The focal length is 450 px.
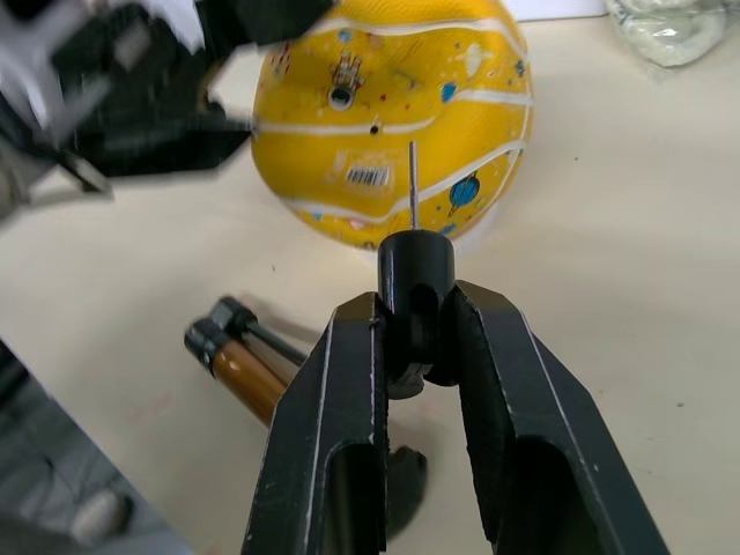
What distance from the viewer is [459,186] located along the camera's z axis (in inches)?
9.05

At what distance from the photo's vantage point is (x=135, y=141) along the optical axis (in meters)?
0.19

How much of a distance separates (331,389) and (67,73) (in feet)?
0.62

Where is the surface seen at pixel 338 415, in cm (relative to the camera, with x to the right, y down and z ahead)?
(-0.4, 2.0, 6.2)

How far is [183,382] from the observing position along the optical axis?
312 millimetres

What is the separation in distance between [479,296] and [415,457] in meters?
0.14

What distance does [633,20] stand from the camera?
345 millimetres

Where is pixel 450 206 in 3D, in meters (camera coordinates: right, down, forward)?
(0.042, -0.034, 0.236)

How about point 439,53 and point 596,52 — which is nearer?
point 439,53

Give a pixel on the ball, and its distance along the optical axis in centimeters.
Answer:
(393, 117), 27.0 centimeters

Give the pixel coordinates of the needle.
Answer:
(412,174)

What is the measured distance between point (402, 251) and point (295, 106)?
0.695ft

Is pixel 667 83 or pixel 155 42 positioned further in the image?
pixel 667 83

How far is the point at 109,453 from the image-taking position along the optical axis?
11.66 inches

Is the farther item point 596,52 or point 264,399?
point 596,52

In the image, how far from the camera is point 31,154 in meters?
0.20

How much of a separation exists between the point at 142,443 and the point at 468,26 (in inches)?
12.21

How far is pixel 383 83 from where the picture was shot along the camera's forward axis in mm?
267

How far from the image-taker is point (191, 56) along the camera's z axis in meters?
0.20
